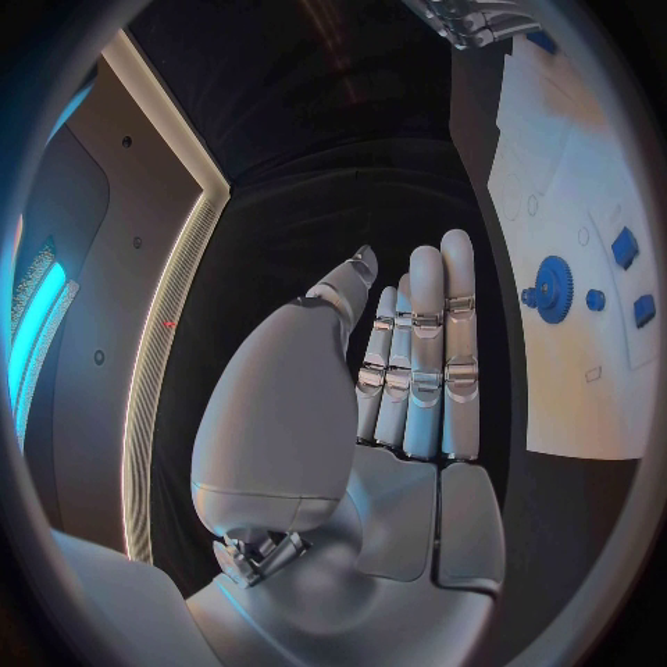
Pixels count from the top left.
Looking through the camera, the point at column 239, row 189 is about 140.6 cm away.
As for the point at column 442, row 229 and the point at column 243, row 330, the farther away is the point at column 243, row 330.
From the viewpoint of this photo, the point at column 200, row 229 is 131.7 cm away.
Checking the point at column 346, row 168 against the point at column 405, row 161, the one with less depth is the point at column 405, row 161.
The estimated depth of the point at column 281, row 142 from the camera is 108.8 cm.
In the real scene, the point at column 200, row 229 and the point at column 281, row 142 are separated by 91.7 cm, point to point.
